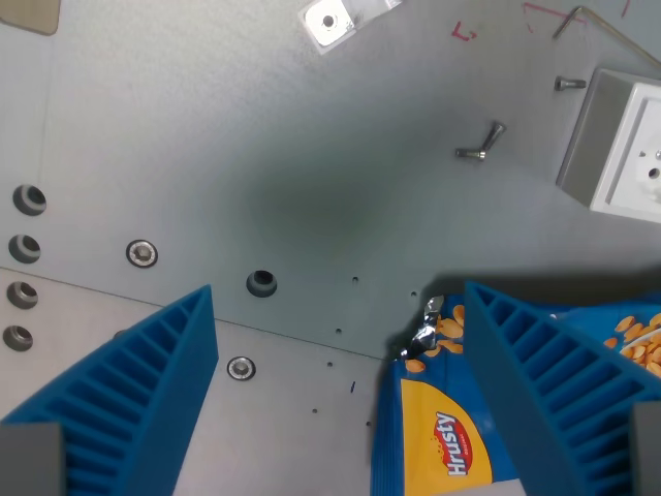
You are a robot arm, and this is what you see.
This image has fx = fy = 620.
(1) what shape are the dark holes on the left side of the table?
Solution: they're round.
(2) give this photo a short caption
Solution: blue gripper above a metal table
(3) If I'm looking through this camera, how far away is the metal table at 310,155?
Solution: The metal table at 310,155 has a depth from the camera of 0.339 m.
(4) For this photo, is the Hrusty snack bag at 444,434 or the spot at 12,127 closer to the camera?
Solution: Of the Hrusty snack bag at 444,434 and the spot at 12,127, the lower depth value goes to the spot at 12,127.
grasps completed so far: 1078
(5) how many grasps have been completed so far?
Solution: 1078 grasps have been completed so far.
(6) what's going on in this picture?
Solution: a gripper with blue ribbed fingers is over a grey metal surface with a blue snack bag, some screws and a white box-like object on it.
